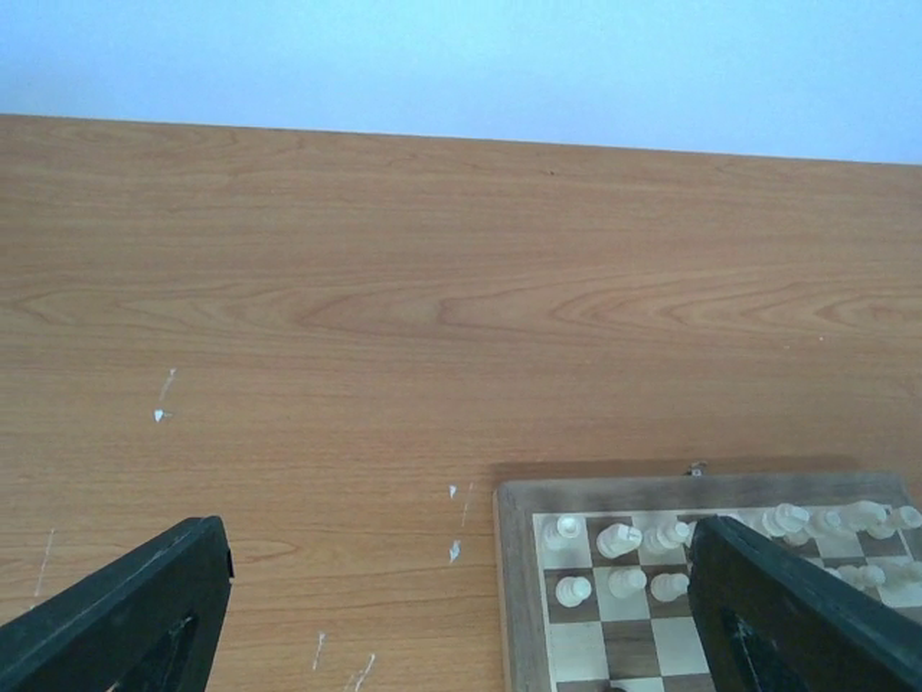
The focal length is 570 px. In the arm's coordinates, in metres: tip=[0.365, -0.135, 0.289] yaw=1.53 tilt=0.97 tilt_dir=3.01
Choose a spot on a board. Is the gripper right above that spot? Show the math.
Board: pixel (636, 642)
Going straight down, the gripper lands at: (399, 640)
Gap right in the image ~ 0.135 m
Gap up in the image ~ -0.001 m
Image right, in the arm's axes = (cos(yaw), sin(yaw)) = (cos(1.53), sin(1.53)) = (0.041, 0.999)
Image up, in the arm's axes = (-sin(yaw), cos(yaw)) = (-0.999, 0.041)
Move = gap right * image right + gap up * image up = 0.135 * (0.041, 0.999) + (-0.001) * (-0.999, 0.041) = (0.007, 0.135) m
New position = tip + move = (0.365, -0.135) + (0.007, 0.135) = (0.372, 0.000) m
Distance to move = sqrt(0.007**2 + 0.135**2) = 0.135 m
Lined up (within 0.02 m)? 0.135 >= 0.02, so no
